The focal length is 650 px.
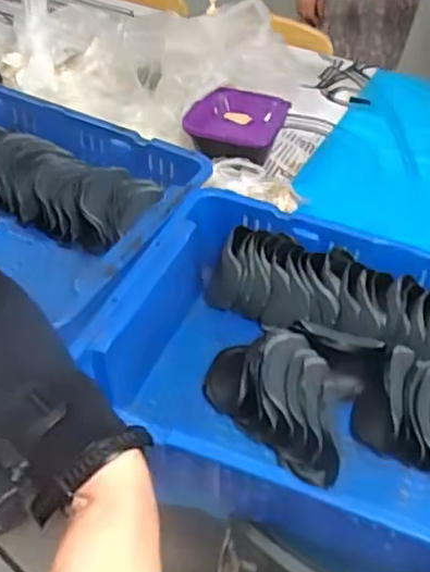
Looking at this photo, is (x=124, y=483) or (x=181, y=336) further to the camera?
(x=181, y=336)

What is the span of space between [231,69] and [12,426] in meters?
1.051

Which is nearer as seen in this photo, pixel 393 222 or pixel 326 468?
pixel 326 468

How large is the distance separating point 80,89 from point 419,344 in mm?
932

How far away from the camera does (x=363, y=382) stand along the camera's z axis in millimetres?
945

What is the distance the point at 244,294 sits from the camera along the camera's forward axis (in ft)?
3.350

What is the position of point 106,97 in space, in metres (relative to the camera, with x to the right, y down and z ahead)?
(-0.237, -0.417, 1.445)

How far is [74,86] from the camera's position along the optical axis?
56.26 inches

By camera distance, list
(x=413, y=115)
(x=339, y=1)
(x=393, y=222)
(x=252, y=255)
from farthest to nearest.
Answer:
(x=339, y=1)
(x=413, y=115)
(x=393, y=222)
(x=252, y=255)

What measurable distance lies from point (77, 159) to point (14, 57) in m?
0.444

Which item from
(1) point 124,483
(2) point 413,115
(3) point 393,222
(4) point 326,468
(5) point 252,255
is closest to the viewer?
(1) point 124,483

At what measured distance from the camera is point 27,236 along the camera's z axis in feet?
3.931

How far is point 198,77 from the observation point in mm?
1316

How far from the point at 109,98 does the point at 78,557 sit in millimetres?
1203

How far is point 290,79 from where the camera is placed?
1.489 metres

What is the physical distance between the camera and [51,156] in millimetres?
1207

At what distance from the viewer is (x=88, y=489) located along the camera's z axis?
1.358 feet

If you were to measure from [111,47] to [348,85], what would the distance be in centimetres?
59.3

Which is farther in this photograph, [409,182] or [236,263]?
[409,182]

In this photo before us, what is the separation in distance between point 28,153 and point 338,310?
64.7 centimetres

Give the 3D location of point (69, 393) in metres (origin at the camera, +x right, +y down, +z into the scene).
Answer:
(-0.094, 0.070, 0.447)

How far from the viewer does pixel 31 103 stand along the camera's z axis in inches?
49.37

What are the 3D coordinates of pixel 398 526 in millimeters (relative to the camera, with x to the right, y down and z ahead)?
(191, 249, 673)
